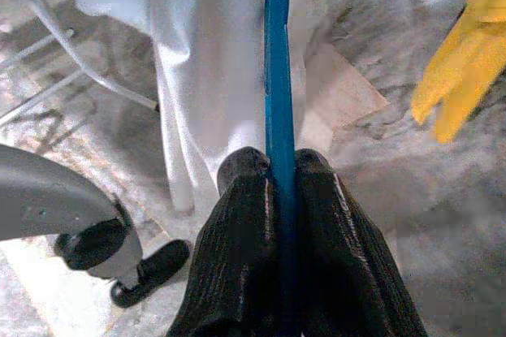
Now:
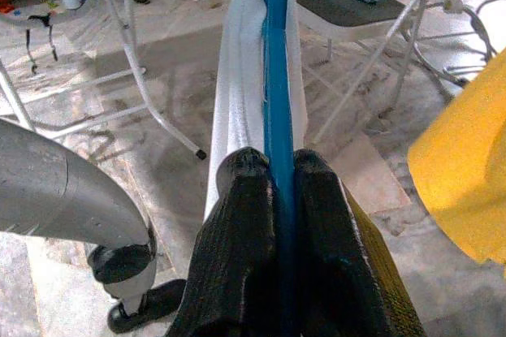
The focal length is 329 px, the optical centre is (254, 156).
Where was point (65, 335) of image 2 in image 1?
[74, 325]
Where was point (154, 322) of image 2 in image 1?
[160, 288]
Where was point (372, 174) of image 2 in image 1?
[343, 83]
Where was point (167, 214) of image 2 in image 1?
[143, 180]
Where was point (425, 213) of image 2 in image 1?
[404, 110]
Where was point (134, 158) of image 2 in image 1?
[91, 132]
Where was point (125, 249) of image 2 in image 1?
[90, 230]
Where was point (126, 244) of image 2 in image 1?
[90, 225]
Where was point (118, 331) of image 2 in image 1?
[126, 305]
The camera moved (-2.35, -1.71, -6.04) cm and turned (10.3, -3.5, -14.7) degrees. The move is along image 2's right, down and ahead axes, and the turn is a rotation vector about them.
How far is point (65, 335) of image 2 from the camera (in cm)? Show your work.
In image 1: (74, 325)
Lens distortion: small
With the camera's turn undone = (74, 325) rotated by (-10.3, 3.5, 14.7) degrees = (36, 344)
Parallax in x = 36 - 65 = -29 px
Pixels from centre = 36 - 254 = -218 px
Depth = (focal length * move right - pixels from centre * move ahead) / parallax = (329 * (-2.35) - (-218) * (-6.04)) / (-29) = (-773.15 - 1316.72) / (-29) = -2089.87 / (-29) = 72.1 cm
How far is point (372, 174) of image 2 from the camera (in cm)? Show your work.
In image 1: (343, 83)
Lens distortion: small
With the camera's turn undone = (343, 83) rotated by (-10.3, 3.5, 14.7) degrees = (371, 169)
Parallax in y = 169 - 174 = -5 px, too small to triangulate
Depth by eye ~ 104.0 cm
